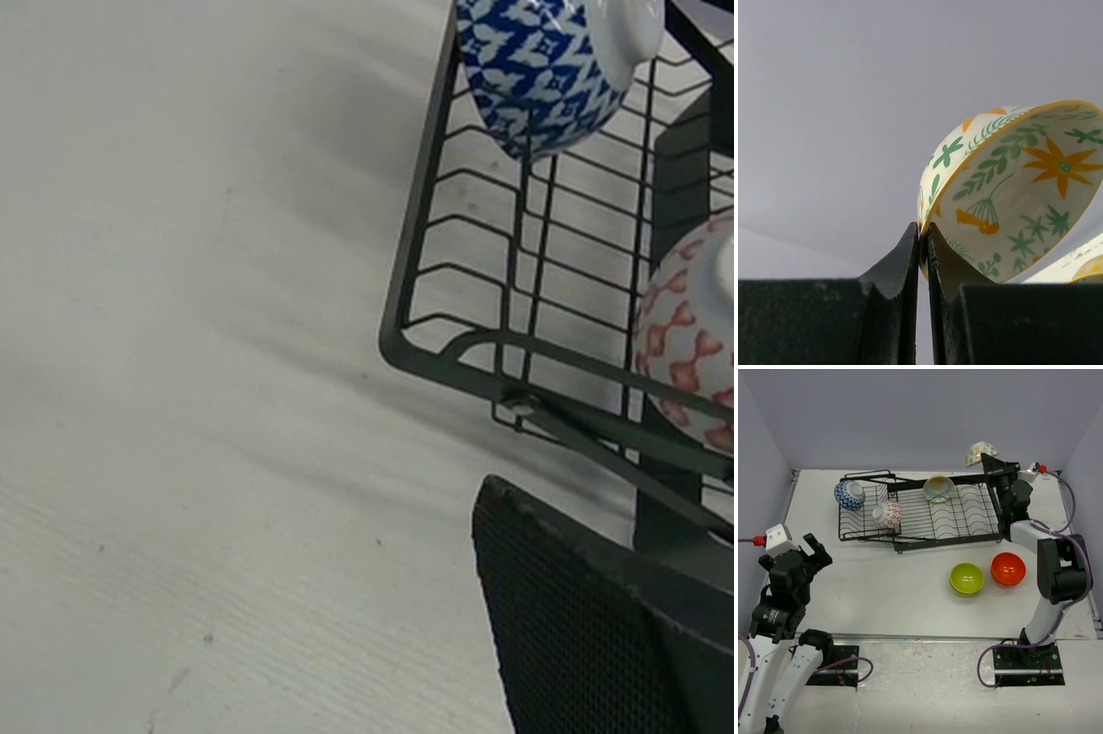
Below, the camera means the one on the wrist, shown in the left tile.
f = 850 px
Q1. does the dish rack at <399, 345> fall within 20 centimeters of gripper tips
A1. yes

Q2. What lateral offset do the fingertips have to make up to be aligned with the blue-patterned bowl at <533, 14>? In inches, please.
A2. 4.7 inches right

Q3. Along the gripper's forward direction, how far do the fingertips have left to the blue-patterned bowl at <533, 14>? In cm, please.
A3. around 25.0 centimeters

